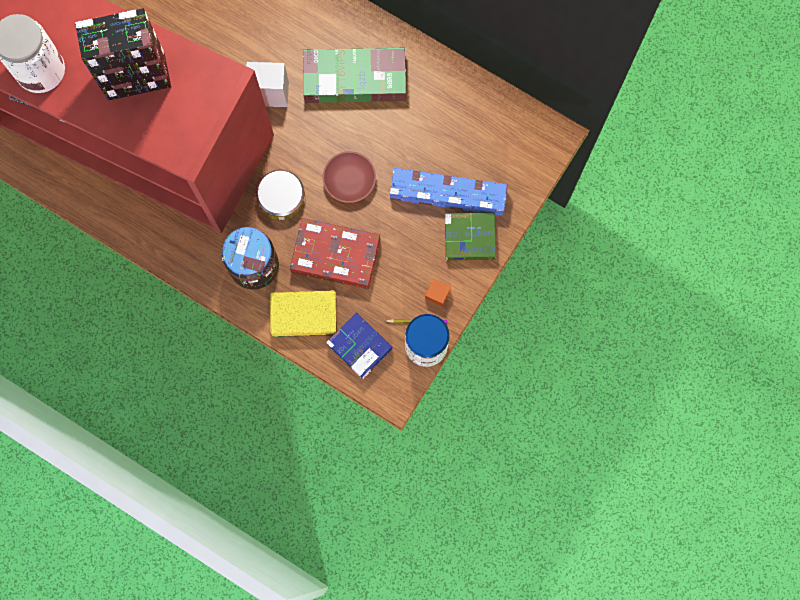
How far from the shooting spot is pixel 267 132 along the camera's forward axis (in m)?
2.325

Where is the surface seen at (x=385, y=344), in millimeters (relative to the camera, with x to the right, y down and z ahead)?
(-25, 77, 2274)

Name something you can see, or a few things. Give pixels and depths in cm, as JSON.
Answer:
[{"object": "box", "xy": [272, 82], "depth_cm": 229.9}]

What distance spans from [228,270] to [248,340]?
31.66 inches

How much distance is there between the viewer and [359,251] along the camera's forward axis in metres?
2.302

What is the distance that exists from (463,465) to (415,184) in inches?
34.32

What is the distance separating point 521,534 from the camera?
2.935 m

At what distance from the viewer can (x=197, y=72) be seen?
2065 millimetres

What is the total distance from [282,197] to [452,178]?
0.301m

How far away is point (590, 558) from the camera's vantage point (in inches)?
115.13

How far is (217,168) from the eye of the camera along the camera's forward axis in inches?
83.57

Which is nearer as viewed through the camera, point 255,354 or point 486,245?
point 486,245

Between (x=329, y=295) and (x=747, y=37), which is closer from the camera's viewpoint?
(x=329, y=295)

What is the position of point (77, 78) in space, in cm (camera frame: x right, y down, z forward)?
(-50.5, -34.7, 206.4)

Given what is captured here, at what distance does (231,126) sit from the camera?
2088 millimetres

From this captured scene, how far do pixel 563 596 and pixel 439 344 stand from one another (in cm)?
96.7

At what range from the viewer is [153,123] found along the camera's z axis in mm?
2049

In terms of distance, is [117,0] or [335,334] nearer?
[335,334]
